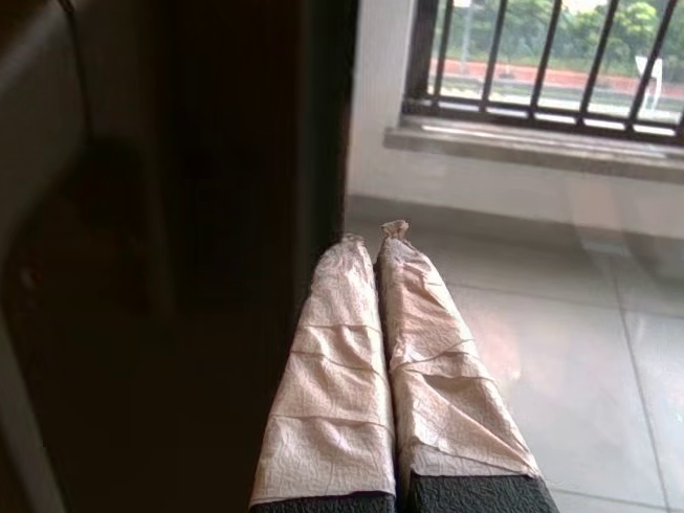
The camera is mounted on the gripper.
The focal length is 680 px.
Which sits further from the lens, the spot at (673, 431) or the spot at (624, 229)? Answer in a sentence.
Comparing the spot at (673, 431) and the spot at (624, 229), the more distant object is the spot at (624, 229).

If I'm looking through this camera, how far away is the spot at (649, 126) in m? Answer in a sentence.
The range from the camera to the spot at (649, 126) is 1.92 metres.

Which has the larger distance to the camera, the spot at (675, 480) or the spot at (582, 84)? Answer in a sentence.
Of the spot at (675, 480) and the spot at (582, 84), the camera is farther from the spot at (582, 84).

